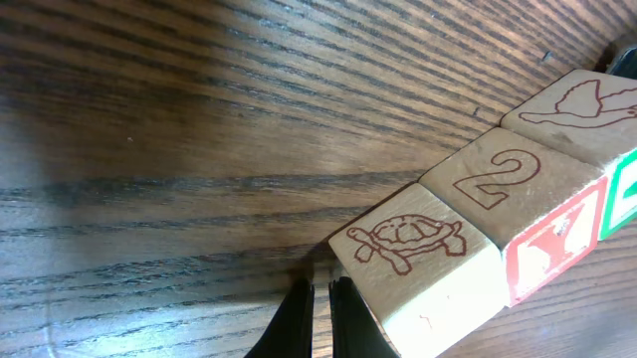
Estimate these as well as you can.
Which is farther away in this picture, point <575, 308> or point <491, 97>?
point <575, 308>
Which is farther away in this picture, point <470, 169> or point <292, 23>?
point <470, 169>
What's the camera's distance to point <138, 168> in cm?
6.3
